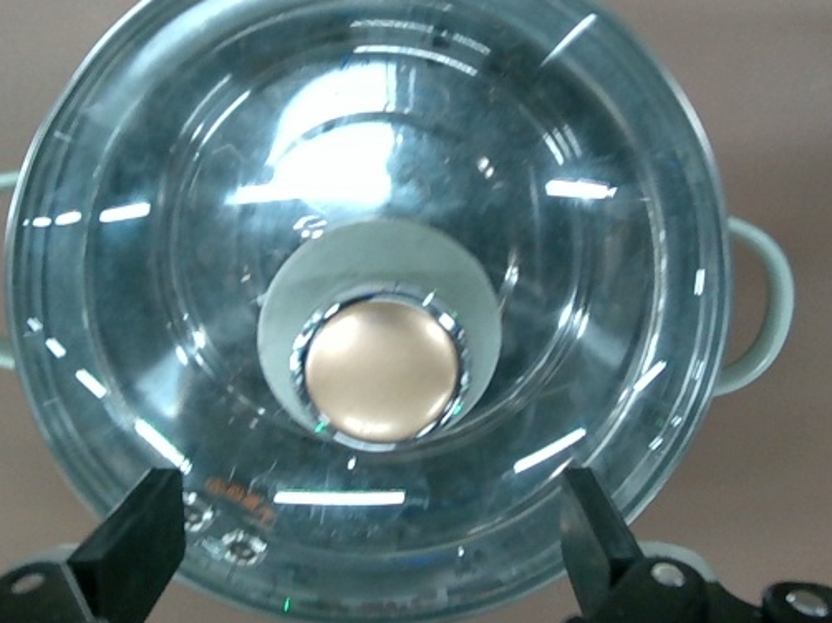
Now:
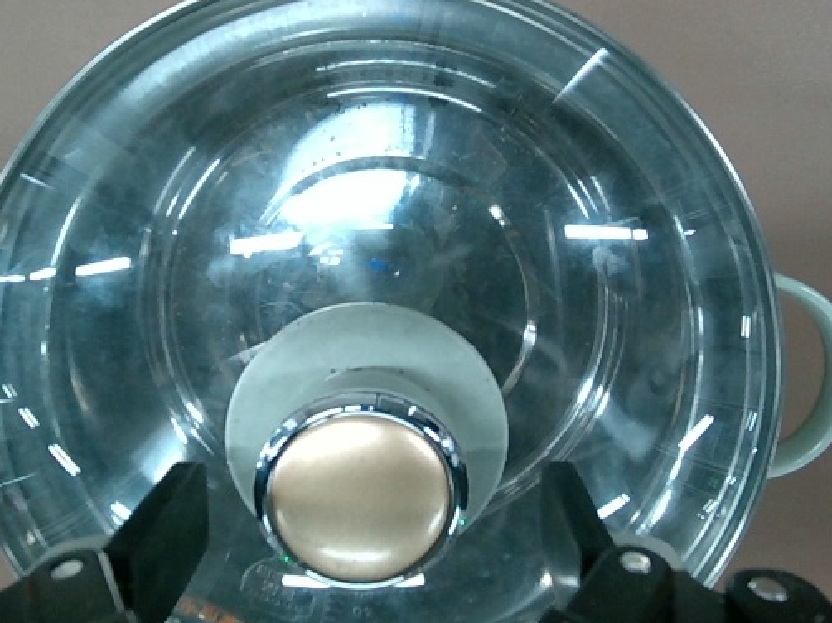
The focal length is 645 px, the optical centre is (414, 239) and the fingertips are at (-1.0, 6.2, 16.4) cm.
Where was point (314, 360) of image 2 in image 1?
[337, 265]
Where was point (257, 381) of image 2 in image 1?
[287, 283]
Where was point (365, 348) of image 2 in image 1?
[381, 256]
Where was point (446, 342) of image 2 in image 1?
[451, 254]
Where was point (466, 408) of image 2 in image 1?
[467, 309]
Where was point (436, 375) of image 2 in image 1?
[443, 281]
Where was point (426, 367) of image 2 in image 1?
[435, 273]
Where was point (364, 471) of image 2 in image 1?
[385, 349]
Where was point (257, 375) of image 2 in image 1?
[287, 278]
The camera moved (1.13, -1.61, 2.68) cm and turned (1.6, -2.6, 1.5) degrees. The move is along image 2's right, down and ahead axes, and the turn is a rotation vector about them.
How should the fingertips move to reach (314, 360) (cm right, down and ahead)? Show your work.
Same point in image 1: (337, 265)
Lens distortion: small
Corrected for the turn = (337, 265) rotated by (-1.6, 2.6, -1.5) degrees = (367, 285)
Disparity in y = 285 - 360 = -75 px
Pixels from centre = 285 - 239 = 46 px
Depth = (focal length * move down - pixels from centre * move ahead) / disparity = (645 * (-1.61) - 46 * 2.68) / (-75) = (-1038.45 - 123.28) / (-75) = -1161.73 / (-75) = 15.5 cm
Right of the camera = (x - centre x) * depth / focal length = (314 - 414) * 15.5 / 645 = -2.4 cm
Down from the camera = (y - centre y) * depth / focal length = (360 - 239) * 15.5 / 645 = 2.9 cm
Offset = (right, down, depth) - fingertips = (-2.4, 2.9, 15.5) - (-1.0, 6.2, 16.4) = (-1.4, -3.3, -0.9) cm
Between the fingers? no
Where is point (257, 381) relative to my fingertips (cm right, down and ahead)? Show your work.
Same point in image 1: (287, 283)
Lens distortion: small
Corrected for the turn = (287, 283) rotated by (-1.6, 2.6, -1.5) degrees = (318, 304)
Disparity in y = 304 - 381 = -77 px
Pixels from centre = 304 - 239 = 65 px
Depth = (focal length * move down - pixels from centre * move ahead) / disparity = (645 * (-1.61) - 65 * 2.68) / (-77) = (-1038.45 - 174.2) / (-77) = -1212.65 / (-77) = 15.7 cm
Right of the camera = (x - centre x) * depth / focal length = (257 - 414) * 15.7 / 645 = -3.8 cm
Down from the camera = (y - centre y) * depth / focal length = (381 - 239) * 15.7 / 645 = 3.5 cm
Offset = (right, down, depth) - fingertips = (-3.8, 3.5, 15.7) - (-1.0, 6.2, 16.4) = (-2.8, -2.7, -0.7) cm
Between the fingers? no
